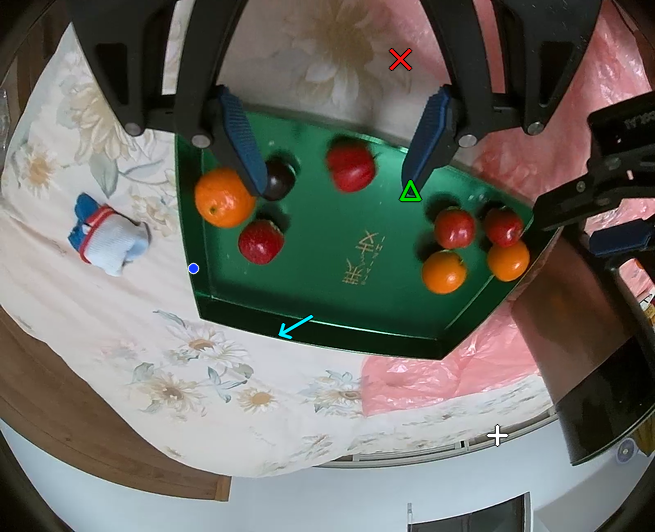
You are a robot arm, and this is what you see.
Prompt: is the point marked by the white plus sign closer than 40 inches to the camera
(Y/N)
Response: N

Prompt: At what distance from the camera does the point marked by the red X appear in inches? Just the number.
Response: 4.3

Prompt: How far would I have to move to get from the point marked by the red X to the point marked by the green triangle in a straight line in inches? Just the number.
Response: 3.3

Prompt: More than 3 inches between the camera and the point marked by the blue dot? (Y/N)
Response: Y

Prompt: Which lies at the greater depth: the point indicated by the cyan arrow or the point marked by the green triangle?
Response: point indicated by the cyan arrow

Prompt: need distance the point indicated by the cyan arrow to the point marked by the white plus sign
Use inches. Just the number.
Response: 80.1

